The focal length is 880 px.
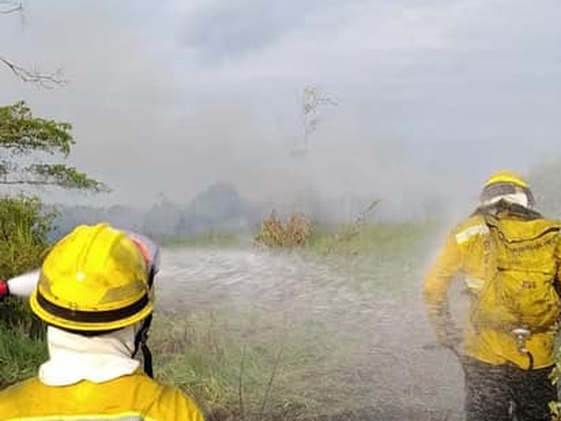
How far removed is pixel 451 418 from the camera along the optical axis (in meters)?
6.42

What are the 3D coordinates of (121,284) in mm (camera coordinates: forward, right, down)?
(1947, -356, 166)

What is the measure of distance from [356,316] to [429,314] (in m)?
4.70

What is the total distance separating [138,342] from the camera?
6.91 ft

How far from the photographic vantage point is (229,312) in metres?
9.41

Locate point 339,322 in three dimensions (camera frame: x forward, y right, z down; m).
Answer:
(9.16, 0.62, 1.18)

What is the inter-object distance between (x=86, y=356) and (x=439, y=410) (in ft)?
16.7

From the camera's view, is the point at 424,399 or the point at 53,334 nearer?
the point at 53,334

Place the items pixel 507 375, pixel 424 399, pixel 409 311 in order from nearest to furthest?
pixel 507 375, pixel 424 399, pixel 409 311

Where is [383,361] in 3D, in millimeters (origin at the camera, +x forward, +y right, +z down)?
(7876, 929, 1374)

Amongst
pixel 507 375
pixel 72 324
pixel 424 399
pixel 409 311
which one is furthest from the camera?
pixel 409 311

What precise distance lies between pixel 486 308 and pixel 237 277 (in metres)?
7.20

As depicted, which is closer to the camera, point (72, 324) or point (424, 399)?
point (72, 324)

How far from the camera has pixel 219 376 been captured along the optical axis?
7197 millimetres

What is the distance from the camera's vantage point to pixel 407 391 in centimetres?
710

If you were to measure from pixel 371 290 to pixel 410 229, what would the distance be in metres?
4.80

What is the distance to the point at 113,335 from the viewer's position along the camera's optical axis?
200cm

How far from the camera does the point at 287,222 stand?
14357 millimetres

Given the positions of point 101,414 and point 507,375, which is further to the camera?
point 507,375

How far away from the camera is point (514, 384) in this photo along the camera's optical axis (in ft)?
14.5

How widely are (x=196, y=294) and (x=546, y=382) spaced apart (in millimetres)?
6392

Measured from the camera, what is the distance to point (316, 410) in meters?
6.40

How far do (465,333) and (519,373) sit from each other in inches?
15.6
